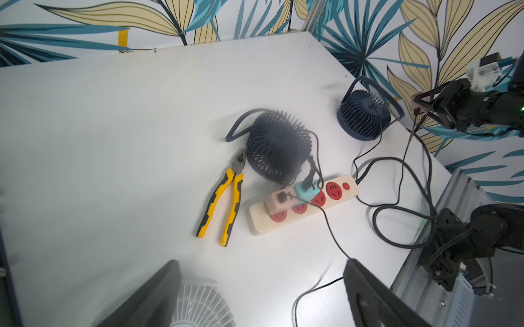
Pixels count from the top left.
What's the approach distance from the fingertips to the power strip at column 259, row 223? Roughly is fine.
roughly 16 cm

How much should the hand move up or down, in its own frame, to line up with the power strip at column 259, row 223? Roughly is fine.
13 cm down

